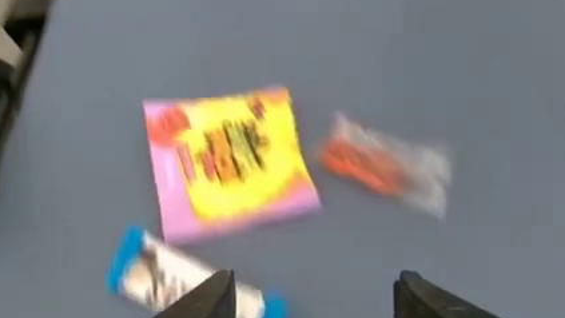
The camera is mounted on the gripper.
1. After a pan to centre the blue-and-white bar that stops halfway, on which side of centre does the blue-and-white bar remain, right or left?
Left.
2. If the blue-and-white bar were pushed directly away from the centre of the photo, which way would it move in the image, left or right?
Left.
